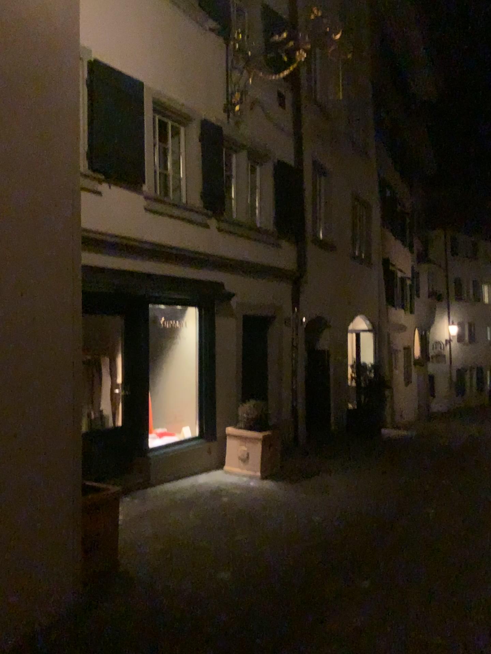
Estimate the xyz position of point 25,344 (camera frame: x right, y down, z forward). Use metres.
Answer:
(-1.13, 0.13, 2.83)

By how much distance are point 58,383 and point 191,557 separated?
1.91 meters

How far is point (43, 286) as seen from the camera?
294cm

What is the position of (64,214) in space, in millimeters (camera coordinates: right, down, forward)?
(-1008, -588, 3059)

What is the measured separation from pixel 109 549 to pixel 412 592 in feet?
6.96

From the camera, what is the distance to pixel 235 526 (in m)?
4.88

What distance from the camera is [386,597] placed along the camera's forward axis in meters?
3.55

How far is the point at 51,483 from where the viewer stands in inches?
117

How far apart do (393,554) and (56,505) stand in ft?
8.76

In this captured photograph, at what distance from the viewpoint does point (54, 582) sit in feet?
9.73

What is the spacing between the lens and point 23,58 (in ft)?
9.32

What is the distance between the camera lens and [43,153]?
2951 mm

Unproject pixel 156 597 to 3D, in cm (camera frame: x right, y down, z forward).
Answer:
(-55, 174, 342)

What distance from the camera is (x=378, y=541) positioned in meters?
4.57

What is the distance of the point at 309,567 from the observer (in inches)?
159
